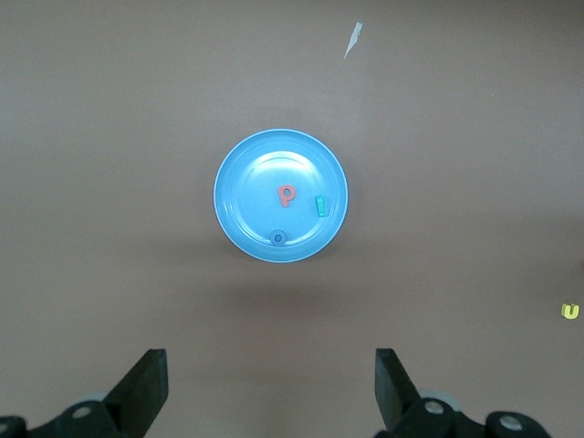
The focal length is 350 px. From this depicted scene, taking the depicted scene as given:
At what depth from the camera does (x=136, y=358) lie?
577 mm

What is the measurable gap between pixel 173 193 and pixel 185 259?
104 millimetres

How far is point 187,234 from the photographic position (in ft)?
1.809

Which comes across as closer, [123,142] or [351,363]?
[123,142]

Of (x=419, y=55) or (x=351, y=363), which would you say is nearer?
(x=419, y=55)

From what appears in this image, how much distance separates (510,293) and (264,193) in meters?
0.435

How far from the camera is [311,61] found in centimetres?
52.1

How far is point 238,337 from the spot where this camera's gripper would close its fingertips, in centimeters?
43.8

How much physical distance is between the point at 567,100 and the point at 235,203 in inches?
20.91

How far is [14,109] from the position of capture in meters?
0.519

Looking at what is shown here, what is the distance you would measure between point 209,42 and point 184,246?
307 mm

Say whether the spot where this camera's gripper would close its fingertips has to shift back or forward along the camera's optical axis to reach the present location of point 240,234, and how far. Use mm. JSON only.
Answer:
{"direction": "forward", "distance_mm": 374}

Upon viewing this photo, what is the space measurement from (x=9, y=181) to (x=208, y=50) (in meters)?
0.361

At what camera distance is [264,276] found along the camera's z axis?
56.4 cm

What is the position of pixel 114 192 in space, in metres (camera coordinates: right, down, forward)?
(-0.276, -0.047, 0.539)

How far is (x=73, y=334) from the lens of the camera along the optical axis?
56.9cm

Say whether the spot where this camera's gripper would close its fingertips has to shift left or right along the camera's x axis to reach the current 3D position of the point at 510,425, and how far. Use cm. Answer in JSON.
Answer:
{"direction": "right", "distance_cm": 6.8}

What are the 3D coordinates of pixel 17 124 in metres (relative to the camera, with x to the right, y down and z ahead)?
(-0.413, -0.147, 0.522)

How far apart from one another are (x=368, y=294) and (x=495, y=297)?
213 millimetres

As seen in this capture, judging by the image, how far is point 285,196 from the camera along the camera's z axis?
21.27 inches

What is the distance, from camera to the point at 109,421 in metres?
0.100

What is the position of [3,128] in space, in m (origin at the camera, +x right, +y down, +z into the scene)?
(-0.434, -0.141, 0.522)

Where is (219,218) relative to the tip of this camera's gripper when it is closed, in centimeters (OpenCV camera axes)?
(-10.1, -6.9, 36.0)

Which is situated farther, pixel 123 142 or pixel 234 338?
pixel 234 338

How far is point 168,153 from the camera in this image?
0.534 m
